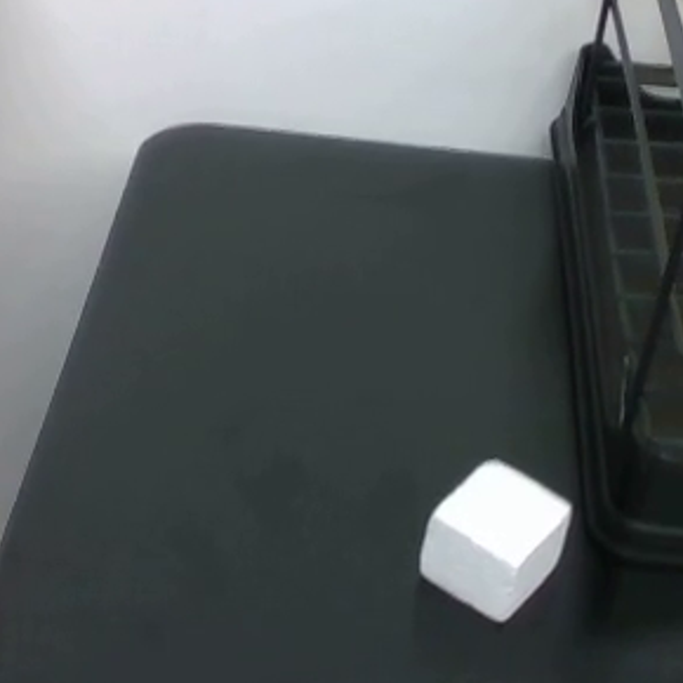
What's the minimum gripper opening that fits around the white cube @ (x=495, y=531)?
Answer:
44 mm
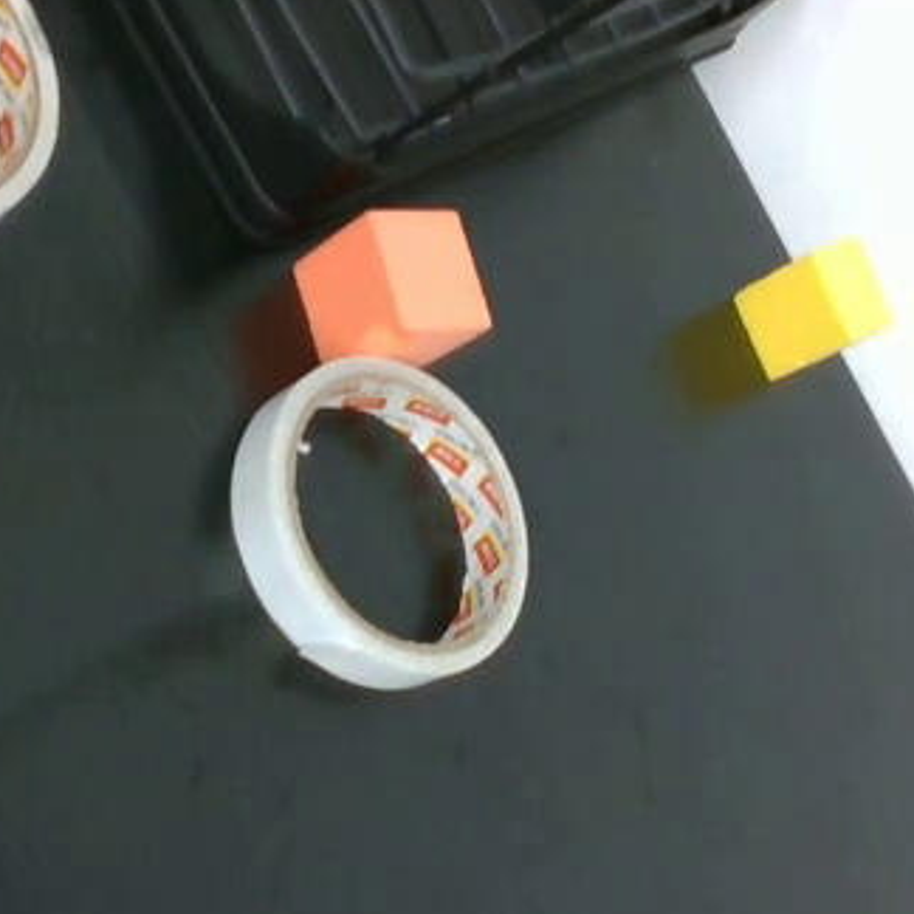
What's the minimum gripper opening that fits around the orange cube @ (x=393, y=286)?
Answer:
50 mm
